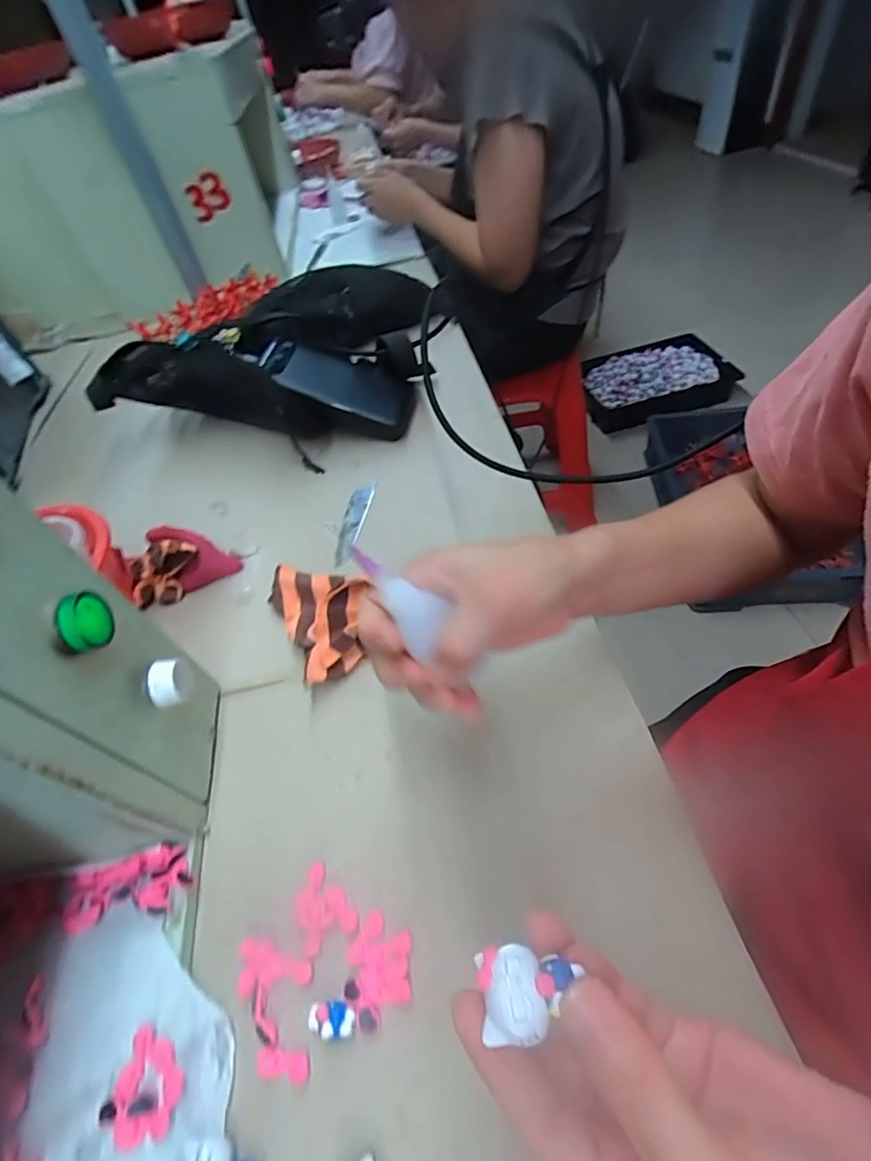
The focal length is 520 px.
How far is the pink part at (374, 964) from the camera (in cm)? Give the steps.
Edge pixels: (374, 910), (373, 1032)
Actual span ≈ 6.0 cm
Span in pixels = √((374 - 373)² + (1032 - 910)²) = 122 px
Distance = focal length × actual span / span in pixels = 520 × 6.0 / 122 = 25.6 cm
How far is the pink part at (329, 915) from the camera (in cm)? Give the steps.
Edge pixels: (311, 866), (351, 937)
Actual span ≈ 4.3 cm
Span in pixels = √((351 - 311)² + (937 - 866)²) = 81 px
Distance = focal length × actual span / span in pixels = 520 × 4.3 / 81 = 27.6 cm
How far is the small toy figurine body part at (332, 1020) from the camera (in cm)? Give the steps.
Edge pixels: (307, 1020), (356, 1020)
Actual span ≈ 2.3 cm
Span in pixels = 356 - 307 = 49 px
Distance = focal length × actual span / span in pixels = 520 × 2.3 / 49 = 24.4 cm
